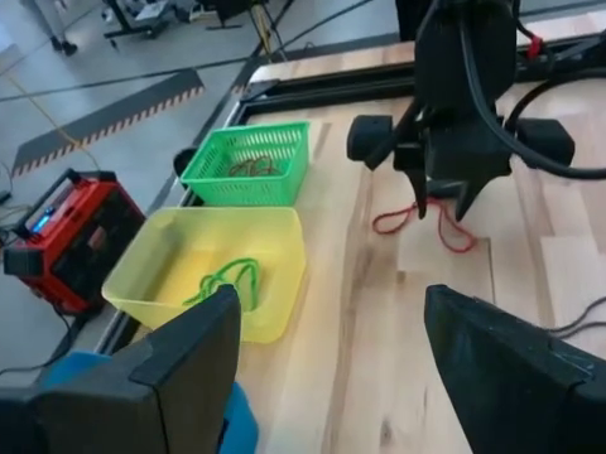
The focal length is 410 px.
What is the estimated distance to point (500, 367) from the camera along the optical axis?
2.88 inches

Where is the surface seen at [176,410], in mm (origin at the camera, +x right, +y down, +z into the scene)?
(-20, 29, 64)

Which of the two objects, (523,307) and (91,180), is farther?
(91,180)

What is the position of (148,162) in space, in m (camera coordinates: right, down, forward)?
(-0.916, -0.385, 2.405)

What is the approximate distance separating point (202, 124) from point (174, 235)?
2201 mm

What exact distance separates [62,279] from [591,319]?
1609 mm

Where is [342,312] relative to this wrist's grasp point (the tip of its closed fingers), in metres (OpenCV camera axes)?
(0.029, 0.061, 0.281)

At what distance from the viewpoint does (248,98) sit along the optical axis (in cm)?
70.4

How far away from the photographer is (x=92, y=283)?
1605mm

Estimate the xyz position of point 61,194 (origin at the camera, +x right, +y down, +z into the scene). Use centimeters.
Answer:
(-97.3, -13.0, 162.3)

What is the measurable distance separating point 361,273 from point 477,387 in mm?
337

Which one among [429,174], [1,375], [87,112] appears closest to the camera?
[429,174]

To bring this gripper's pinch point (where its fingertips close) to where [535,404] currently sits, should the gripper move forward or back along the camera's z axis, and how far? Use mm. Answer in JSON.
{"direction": "back", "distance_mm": 45}

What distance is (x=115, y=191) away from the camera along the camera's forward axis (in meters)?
1.689

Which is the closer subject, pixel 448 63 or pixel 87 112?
pixel 448 63

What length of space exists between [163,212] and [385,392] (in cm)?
30.7

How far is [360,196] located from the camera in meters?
0.494

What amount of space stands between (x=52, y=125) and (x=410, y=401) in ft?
12.111

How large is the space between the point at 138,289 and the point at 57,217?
1317mm

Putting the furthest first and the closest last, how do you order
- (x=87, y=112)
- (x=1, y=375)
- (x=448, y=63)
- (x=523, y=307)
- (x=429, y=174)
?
(x=87, y=112), (x=1, y=375), (x=523, y=307), (x=429, y=174), (x=448, y=63)

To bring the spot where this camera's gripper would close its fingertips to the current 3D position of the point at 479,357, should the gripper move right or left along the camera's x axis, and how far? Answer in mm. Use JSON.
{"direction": "right", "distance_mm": 26}

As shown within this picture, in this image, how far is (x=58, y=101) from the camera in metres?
3.526

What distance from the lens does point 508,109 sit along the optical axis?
0.531 m

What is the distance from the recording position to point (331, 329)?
38.1 cm

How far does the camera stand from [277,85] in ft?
2.335

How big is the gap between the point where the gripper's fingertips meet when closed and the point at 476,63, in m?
0.211
